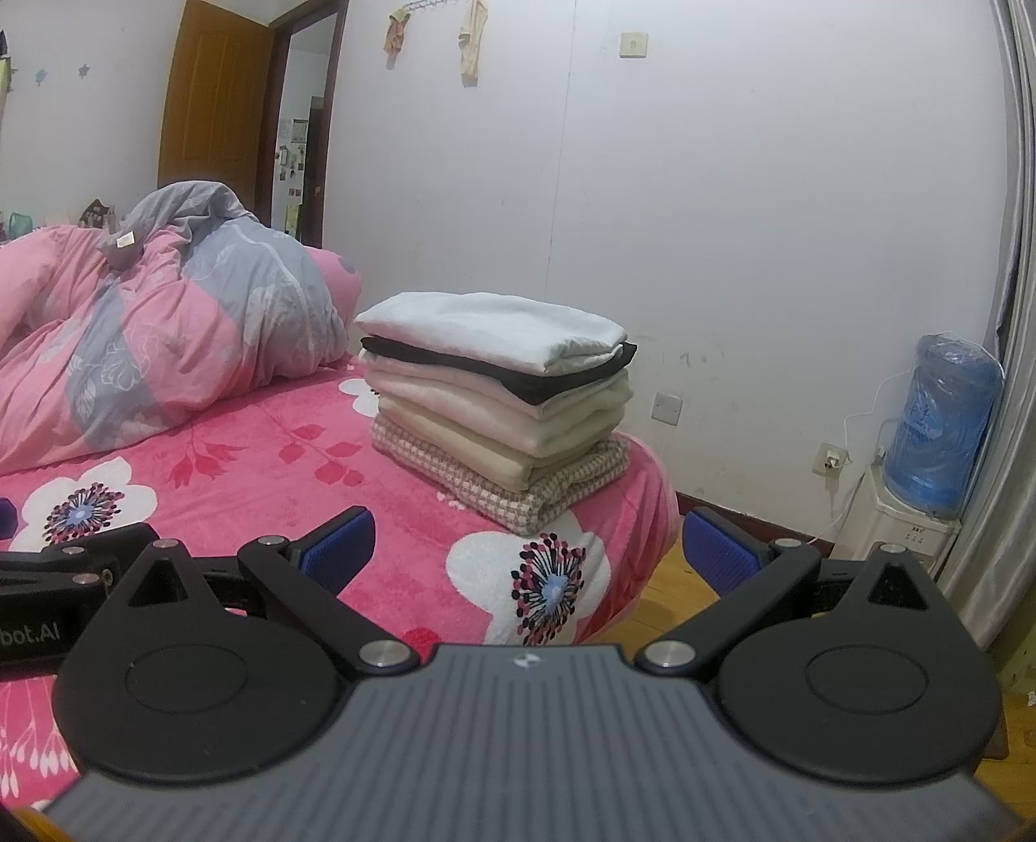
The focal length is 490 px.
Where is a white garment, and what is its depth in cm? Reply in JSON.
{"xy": [509, 331], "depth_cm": 49.1}
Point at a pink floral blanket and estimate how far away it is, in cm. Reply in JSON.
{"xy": [282, 457], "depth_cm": 60.6}
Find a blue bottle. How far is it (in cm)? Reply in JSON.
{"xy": [940, 448], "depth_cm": 77.8}
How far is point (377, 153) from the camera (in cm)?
175.9
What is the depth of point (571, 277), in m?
1.47
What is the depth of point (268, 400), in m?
0.76
